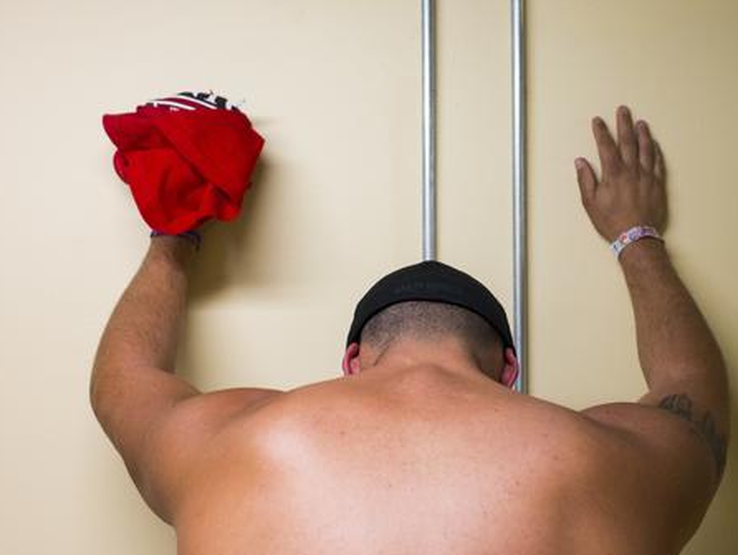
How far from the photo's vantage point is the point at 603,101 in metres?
1.25

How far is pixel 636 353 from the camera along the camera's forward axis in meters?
1.24

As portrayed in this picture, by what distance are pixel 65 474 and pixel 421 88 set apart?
80cm

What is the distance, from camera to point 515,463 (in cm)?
77

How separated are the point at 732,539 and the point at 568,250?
1.68ft

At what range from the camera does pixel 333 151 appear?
1.26 m

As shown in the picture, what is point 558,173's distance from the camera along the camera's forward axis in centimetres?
125

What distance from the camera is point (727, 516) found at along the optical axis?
1220mm

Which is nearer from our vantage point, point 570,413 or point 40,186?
point 570,413

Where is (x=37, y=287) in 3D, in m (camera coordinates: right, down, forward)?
(-0.50, 0.02, 1.28)

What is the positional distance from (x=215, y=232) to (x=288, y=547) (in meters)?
0.61

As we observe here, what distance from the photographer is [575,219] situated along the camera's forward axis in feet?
4.08

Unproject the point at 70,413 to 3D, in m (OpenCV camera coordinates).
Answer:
(-0.45, 0.21, 1.27)

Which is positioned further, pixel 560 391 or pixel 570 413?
pixel 560 391

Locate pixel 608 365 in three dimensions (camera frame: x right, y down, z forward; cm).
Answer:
(37, 14, 124)

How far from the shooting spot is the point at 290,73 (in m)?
1.26

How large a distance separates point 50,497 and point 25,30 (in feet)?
2.33

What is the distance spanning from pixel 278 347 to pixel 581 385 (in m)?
0.47

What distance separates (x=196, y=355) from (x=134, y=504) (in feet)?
0.81

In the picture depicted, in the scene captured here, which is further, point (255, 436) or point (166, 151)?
point (166, 151)

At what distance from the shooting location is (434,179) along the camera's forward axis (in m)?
1.24
